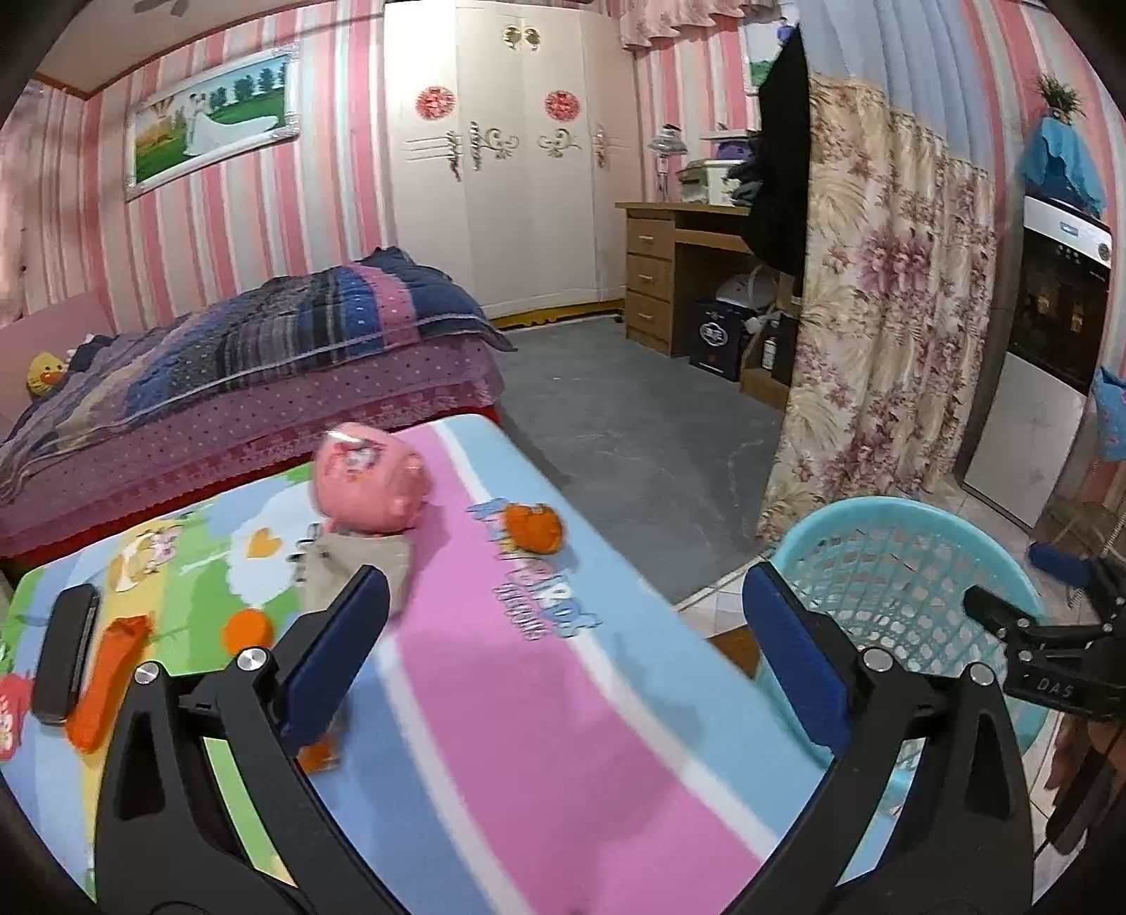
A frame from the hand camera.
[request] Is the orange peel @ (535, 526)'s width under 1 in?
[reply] Nope.
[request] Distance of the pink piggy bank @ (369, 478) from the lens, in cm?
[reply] 27.4 cm.
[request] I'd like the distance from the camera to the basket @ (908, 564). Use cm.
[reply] 28.1 cm.
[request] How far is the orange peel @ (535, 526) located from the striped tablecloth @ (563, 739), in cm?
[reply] 13.4 cm.
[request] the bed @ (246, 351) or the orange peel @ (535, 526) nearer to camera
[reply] The orange peel.
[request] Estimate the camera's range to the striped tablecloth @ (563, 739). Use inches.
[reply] 6.9 in.
